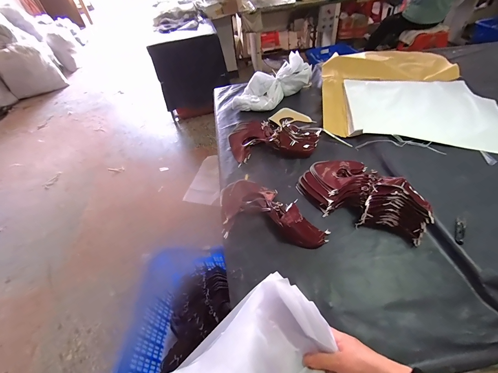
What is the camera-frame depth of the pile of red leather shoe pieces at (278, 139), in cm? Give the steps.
Edges: (229, 144), (320, 133)
Real size across the line of sight ≈ 36.8 cm
Apparent size = √((320 − 229)² + (144 − 133)²) = 92 px
Focal length ≈ 250 px
Distance from the camera = focal length × real size / apparent size = 250 × 36.8 / 92 = 100.0 cm
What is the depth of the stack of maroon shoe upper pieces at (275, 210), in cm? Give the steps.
Edges: (222, 217), (330, 232)
Real size across the line of sight ≈ 33.3 cm
Apparent size = √((330 − 222)² + (232 − 217)²) = 109 px
Distance from the camera = focal length × real size / apparent size = 250 × 33.3 / 109 = 76.4 cm
